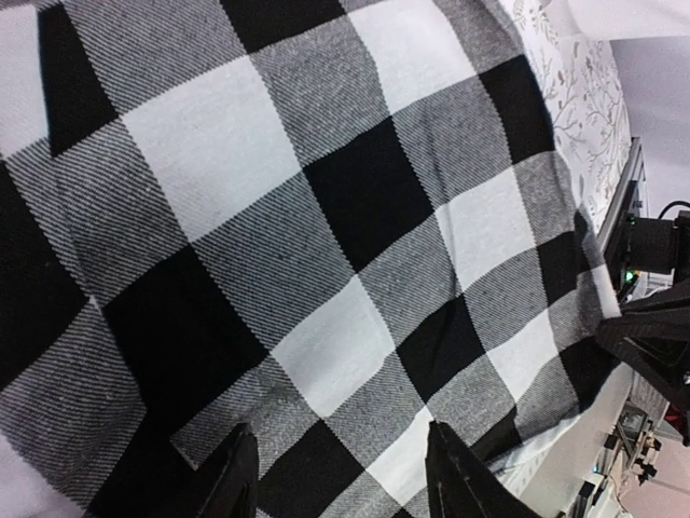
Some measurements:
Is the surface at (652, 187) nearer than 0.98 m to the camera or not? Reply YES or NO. YES
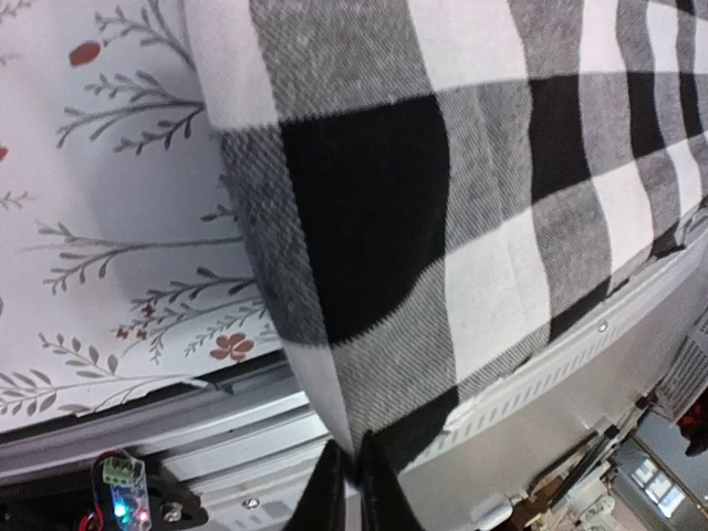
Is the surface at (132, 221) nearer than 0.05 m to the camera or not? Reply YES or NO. NO
